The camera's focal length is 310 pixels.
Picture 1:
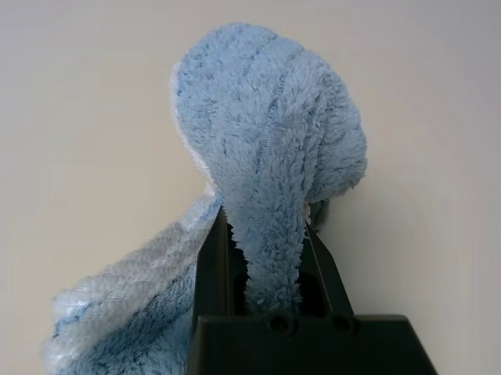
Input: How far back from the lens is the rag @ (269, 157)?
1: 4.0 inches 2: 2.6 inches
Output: 1
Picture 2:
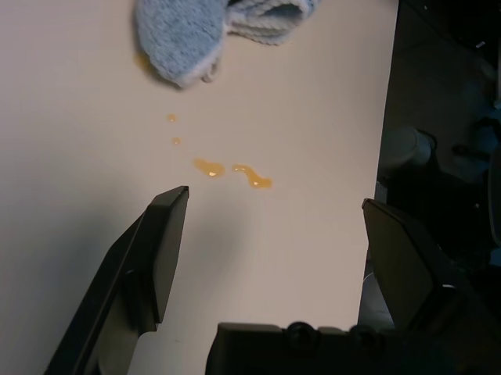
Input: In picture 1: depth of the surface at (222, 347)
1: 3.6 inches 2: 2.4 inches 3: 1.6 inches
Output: 2
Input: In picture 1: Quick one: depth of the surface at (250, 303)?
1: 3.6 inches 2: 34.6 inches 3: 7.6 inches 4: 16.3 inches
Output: 1
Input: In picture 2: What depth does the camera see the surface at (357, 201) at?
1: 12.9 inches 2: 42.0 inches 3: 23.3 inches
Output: 1
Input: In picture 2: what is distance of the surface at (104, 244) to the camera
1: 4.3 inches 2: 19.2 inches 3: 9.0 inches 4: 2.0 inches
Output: 3
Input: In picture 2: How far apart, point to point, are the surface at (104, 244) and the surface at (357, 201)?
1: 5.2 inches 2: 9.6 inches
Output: 2
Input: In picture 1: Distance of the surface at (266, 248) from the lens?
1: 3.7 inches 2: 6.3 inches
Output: 1
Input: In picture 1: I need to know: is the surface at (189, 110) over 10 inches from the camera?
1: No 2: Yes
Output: 1
